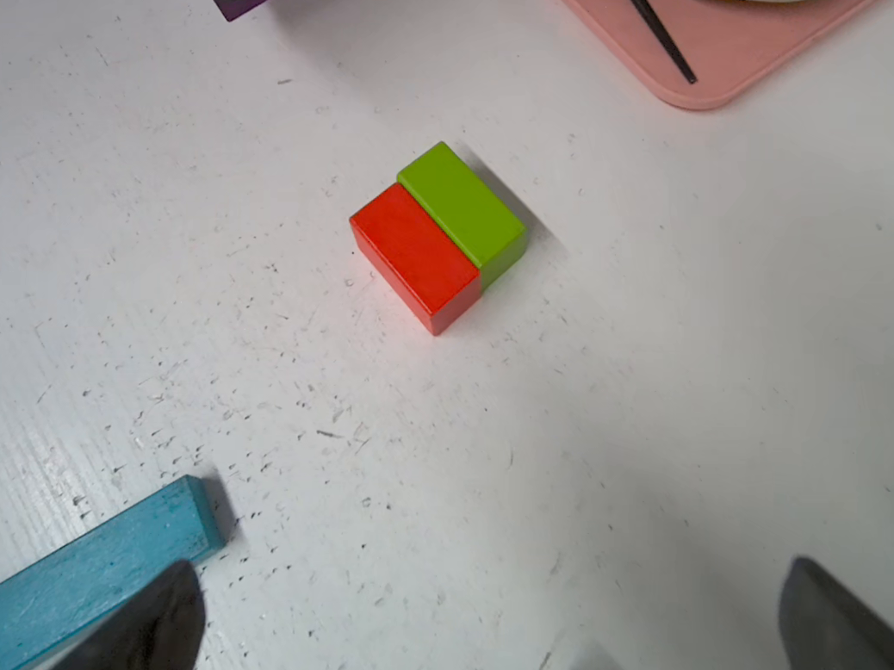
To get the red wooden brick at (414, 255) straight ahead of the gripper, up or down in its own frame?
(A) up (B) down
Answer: (B) down
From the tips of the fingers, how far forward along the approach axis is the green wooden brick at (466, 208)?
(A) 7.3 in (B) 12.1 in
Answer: (A) 7.3 in
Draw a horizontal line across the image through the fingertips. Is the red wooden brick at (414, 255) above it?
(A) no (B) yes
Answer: (B) yes
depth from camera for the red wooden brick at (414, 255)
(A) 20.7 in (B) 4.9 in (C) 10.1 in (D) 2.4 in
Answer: (C) 10.1 in
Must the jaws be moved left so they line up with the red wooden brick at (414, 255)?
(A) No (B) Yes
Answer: (B) Yes
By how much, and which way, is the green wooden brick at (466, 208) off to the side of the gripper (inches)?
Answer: left 0.6 in
